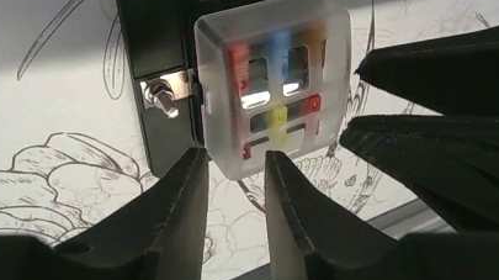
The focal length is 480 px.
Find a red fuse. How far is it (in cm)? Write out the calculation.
Location: (237, 49)
Endpoints: (239, 42), (239, 93)
Size in the image = 93 - 42 = 51 px
True size ≈ 1.7 cm
Distance = focal length × true size / size in the image = 480 × 1.7 / 51 = 16.0 cm
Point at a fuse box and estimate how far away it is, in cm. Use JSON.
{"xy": [272, 58], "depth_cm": 16.3}
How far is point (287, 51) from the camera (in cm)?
16.4
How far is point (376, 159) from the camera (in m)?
0.162
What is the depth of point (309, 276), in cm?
5.7
